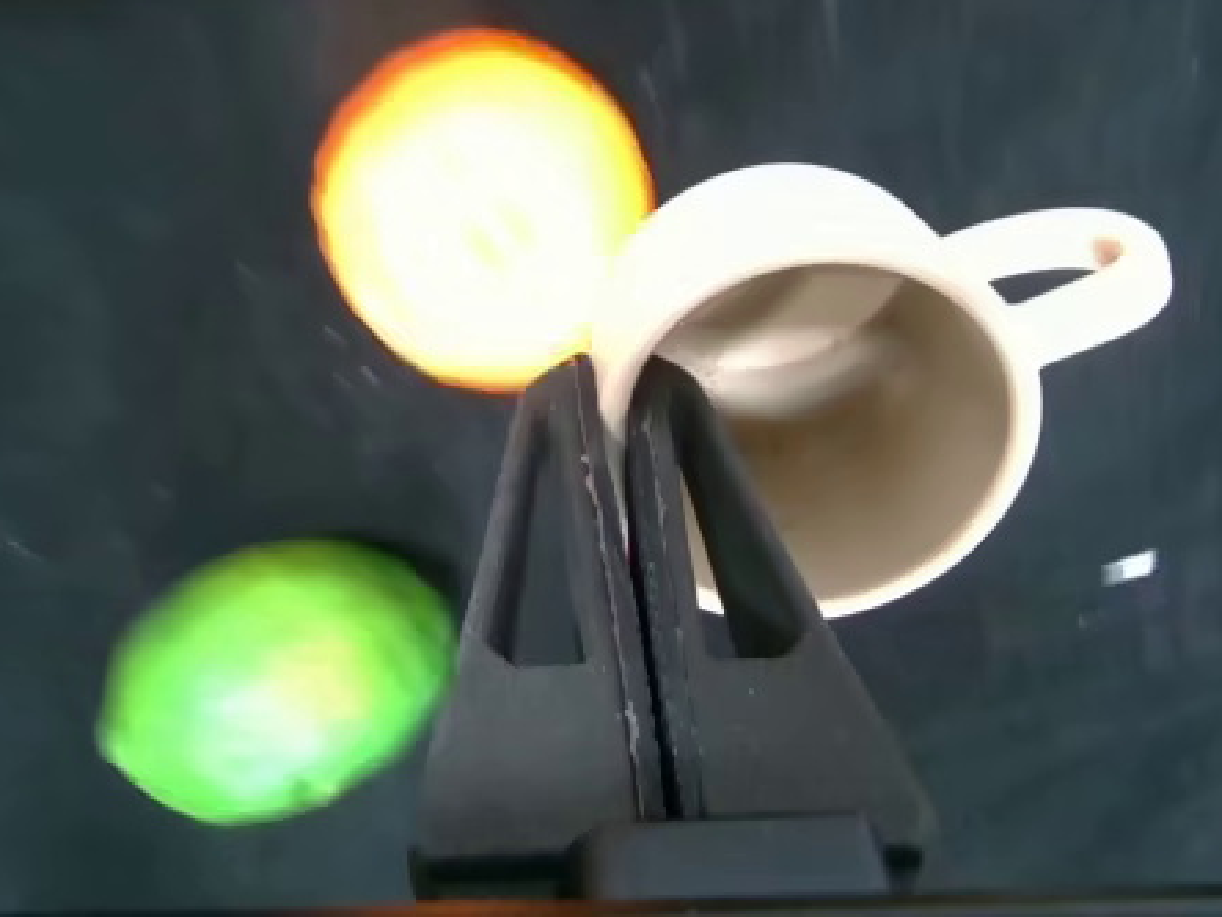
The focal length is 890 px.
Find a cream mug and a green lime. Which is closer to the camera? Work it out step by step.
Cream mug: pixel (851, 378), depth ≈ 13.0 cm
Green lime: pixel (276, 676), depth ≈ 19.2 cm
Compare the depths: 13.0 < 19.2
Answer: cream mug
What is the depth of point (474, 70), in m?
0.178
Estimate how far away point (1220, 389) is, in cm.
28.7
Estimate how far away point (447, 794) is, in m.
0.065
